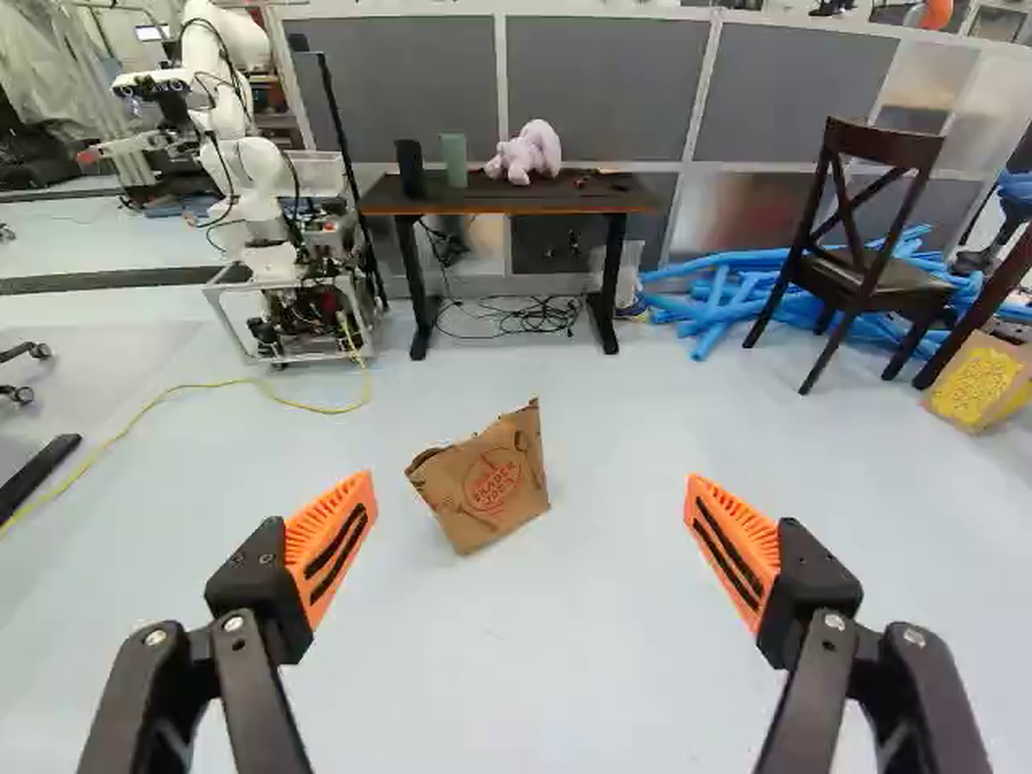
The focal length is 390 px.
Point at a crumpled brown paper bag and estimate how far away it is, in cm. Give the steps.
Location: (487, 478)
Edge pixels: (431, 510), (542, 457)
Size in the image = sqrt((542 - 431)^2 + (510 - 457)^2) = 123 px
Real size ≈ 32.2 cm
Depth = focal length * real size / size in the image = 390 * 32.2 / 123 = 102.1 cm
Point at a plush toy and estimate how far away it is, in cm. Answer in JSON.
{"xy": [528, 153], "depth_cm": 150.8}
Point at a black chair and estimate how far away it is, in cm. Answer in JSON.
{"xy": [858, 260], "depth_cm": 131.4}
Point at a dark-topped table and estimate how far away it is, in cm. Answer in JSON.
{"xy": [557, 200], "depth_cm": 138.8}
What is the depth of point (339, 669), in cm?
83.0
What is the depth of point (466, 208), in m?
1.323
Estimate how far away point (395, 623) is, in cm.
90.4
